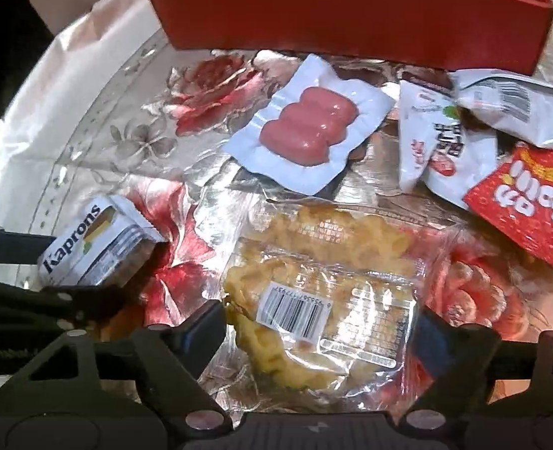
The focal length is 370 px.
Estimate the distance between the camera and the point at (x=361, y=221). Report lengths in centimeters. A rough figure will do. Tell me briefly.
Approximately 14 centimeters.
whether the point at (x=38, y=302) is farther from the viewer than the point at (x=238, y=16)
Yes or no?
no
Straight-line distance, the point at (x=495, y=116) to the point at (x=361, y=221)? Report lengths in centimeters. A rough figure will do. Tell me briefly.
Looks like 10 centimeters.
Camera-to-point at (x=23, y=302) range? Report lengths in centimeters. A rough figure will do. Tell me briefly.
I'd estimate 12 centimeters.
Less than 24 centimeters from the camera: is that where the point at (x=118, y=305) is? Yes or no?
yes
